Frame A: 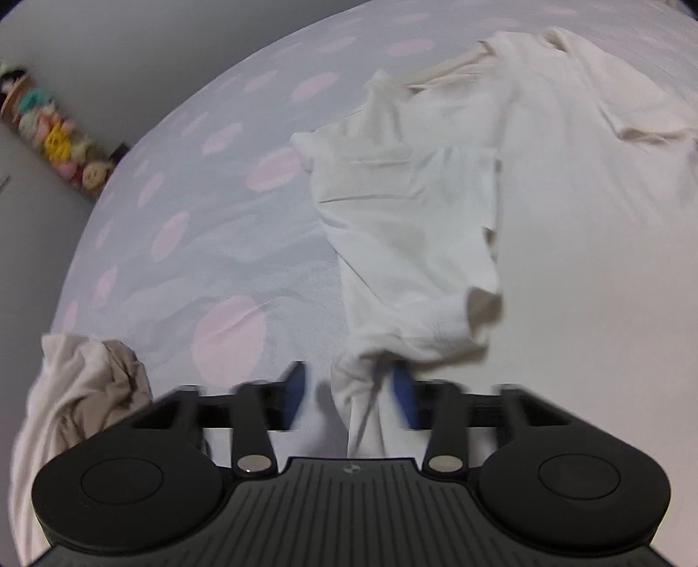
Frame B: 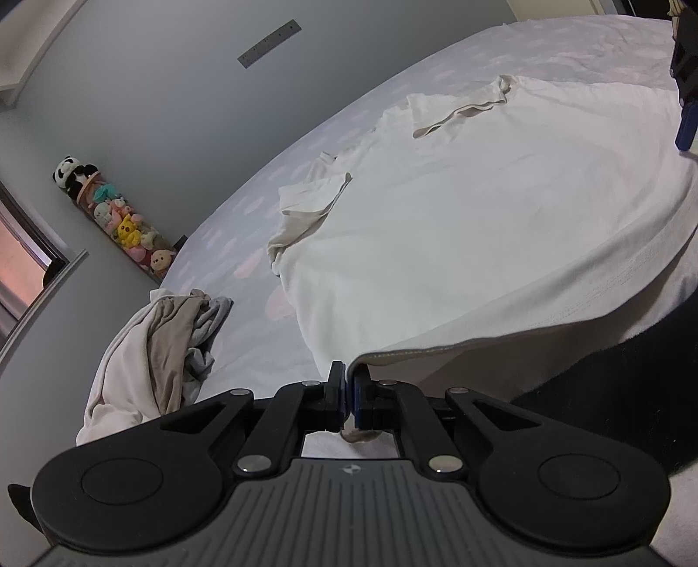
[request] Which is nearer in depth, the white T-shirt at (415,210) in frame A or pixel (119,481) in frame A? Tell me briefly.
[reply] Pixel (119,481) in frame A, it seems.
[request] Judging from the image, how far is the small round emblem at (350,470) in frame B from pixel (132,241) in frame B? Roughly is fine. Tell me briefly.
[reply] Close to 256 centimetres.
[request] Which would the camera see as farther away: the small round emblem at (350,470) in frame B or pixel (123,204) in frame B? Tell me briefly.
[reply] It's pixel (123,204) in frame B.
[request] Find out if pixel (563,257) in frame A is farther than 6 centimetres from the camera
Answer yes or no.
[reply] yes
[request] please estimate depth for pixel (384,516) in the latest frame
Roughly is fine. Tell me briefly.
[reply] About 5 centimetres.
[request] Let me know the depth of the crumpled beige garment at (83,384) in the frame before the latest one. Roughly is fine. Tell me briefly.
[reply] Close to 19 centimetres.
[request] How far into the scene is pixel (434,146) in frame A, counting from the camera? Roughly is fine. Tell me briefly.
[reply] Roughly 22 centimetres from the viewpoint.
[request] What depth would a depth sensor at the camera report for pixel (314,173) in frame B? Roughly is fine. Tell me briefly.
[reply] Its depth is about 67 centimetres.
